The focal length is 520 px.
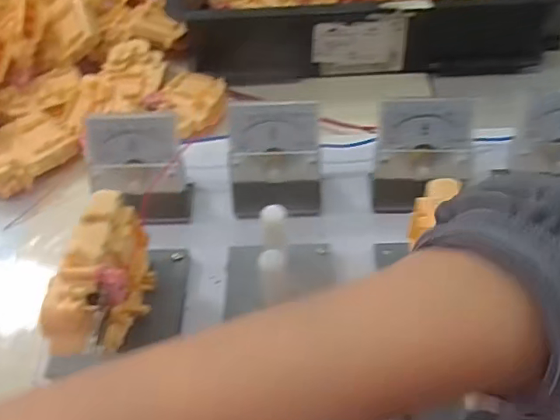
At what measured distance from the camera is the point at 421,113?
34.9cm

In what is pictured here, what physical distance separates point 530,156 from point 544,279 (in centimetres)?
21.5

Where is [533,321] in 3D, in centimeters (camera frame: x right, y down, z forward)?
(7.7, 3.4, 15.8)

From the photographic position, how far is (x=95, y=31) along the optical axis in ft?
1.886

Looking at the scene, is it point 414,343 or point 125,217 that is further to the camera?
point 125,217

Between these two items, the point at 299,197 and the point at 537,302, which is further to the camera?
the point at 299,197

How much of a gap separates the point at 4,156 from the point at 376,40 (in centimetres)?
38.9

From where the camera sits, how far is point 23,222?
49.6cm

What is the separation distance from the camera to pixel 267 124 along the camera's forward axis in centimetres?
35.7

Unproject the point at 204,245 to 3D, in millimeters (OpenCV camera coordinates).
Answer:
(-54, 26, 377)

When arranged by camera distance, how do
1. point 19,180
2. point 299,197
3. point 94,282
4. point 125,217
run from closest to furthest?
point 94,282, point 125,217, point 299,197, point 19,180

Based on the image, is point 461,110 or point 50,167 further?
point 50,167

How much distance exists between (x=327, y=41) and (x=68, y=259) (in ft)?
1.255

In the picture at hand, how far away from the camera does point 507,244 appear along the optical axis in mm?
170

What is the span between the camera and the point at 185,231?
382 millimetres

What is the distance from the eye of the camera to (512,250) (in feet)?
0.551

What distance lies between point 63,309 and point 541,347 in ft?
0.679

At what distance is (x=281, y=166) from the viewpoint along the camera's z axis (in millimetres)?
360

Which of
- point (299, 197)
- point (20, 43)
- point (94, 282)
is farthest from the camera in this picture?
point (20, 43)

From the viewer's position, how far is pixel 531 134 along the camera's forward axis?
0.347 m

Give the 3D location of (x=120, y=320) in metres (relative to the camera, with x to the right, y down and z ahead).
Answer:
(-0.087, 0.060, 0.282)

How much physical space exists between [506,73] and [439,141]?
29.3 centimetres

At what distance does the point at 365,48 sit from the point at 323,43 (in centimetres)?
4.6
